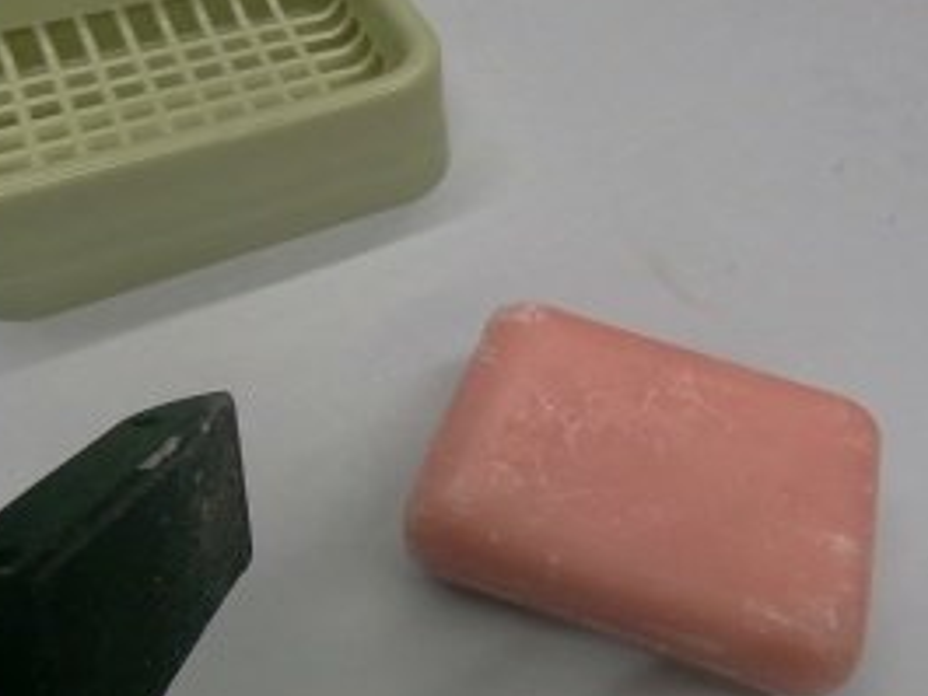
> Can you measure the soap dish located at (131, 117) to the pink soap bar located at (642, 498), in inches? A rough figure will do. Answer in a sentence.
The distance of the soap dish located at (131, 117) from the pink soap bar located at (642, 498) is about 6 in.
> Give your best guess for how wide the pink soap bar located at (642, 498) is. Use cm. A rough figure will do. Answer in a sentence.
The true width of the pink soap bar located at (642, 498) is 5 cm.
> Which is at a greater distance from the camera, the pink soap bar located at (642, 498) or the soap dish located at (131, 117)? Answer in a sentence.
Comparing the pink soap bar located at (642, 498) with the soap dish located at (131, 117), the object at greater depth is the soap dish.
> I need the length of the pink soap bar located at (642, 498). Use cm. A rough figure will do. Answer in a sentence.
Tip to tip, the pink soap bar located at (642, 498) measures about 7 cm.
